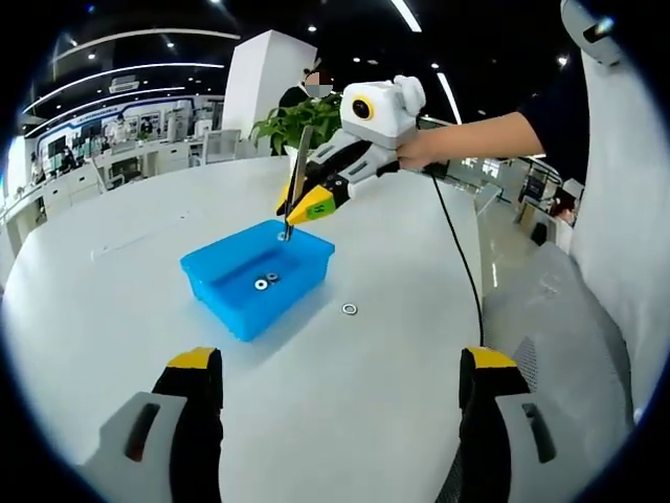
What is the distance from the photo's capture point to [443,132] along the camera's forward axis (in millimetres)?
234

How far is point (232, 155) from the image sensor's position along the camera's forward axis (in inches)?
87.58

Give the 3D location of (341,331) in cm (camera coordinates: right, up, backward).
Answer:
(0.3, -8.8, -23.5)

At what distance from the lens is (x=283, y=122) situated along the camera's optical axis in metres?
0.603

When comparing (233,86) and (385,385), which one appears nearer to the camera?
(385,385)

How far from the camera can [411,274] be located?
1.178ft

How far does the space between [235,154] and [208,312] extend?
8.526ft

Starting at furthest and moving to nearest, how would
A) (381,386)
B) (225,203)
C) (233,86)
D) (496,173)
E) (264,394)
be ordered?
(496,173) → (233,86) → (225,203) → (381,386) → (264,394)

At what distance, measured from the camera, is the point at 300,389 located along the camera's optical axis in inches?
6.61

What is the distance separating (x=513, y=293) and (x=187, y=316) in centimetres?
46.1

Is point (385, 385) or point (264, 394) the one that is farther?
point (385, 385)

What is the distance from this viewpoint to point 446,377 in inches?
7.51

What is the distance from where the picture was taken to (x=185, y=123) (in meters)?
2.189

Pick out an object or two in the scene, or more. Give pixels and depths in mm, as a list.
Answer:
- container (226, 274): 275 mm
- tweezers (295, 178): 195 mm

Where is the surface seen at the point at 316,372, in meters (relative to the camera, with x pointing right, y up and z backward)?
(-0.021, -0.113, -0.186)

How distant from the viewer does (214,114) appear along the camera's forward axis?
4347mm

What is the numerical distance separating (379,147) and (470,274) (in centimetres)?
32.2

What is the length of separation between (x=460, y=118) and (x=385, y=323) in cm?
591.4
